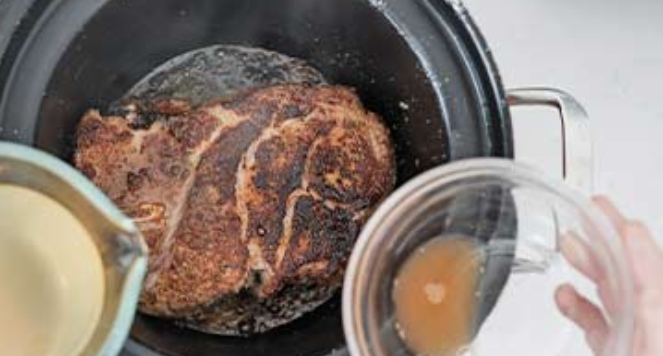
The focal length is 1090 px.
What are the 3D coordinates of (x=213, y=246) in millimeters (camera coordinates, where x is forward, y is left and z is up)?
(711, 78, -45)

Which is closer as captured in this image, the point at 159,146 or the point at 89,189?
the point at 89,189

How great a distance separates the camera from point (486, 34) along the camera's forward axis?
0.91 meters

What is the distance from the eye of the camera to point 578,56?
925mm

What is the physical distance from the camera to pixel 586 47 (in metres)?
0.93

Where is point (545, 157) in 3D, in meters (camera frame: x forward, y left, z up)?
(0.91, -0.17, 0.02)

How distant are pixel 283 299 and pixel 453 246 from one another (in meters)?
0.14

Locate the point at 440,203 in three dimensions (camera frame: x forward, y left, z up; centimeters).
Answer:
(65, -6, -2)

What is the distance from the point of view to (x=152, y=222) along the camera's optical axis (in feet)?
2.28

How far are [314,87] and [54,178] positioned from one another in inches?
9.4

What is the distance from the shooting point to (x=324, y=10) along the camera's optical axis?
0.73 metres

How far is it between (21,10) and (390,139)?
27cm

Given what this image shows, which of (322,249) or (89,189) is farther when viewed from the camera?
(322,249)

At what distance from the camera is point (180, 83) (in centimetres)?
78

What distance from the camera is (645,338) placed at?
62 centimetres

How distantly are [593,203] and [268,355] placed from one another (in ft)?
0.72

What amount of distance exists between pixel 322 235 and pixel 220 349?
10 cm

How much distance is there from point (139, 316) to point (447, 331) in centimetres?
19

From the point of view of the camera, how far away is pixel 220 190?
28.2 inches

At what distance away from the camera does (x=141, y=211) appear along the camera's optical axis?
2.29 ft

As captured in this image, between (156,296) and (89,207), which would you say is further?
(156,296)
